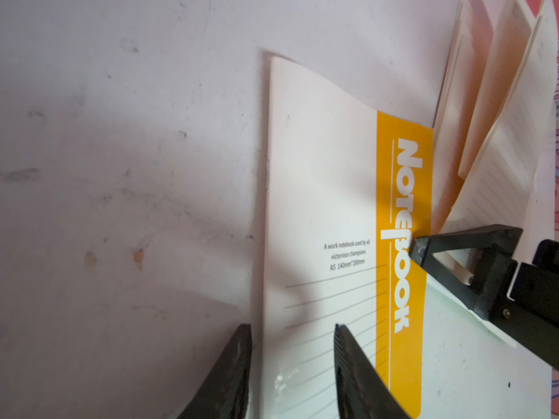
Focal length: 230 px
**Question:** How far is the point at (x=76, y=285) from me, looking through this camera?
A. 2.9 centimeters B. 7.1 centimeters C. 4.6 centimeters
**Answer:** B

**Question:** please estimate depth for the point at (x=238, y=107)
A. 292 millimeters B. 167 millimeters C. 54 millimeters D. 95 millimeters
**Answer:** D

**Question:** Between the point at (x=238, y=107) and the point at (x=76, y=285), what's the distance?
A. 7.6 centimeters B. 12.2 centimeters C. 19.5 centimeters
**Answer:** A

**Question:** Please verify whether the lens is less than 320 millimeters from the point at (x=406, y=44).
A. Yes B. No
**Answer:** A

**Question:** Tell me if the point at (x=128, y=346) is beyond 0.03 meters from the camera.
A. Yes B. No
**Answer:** A

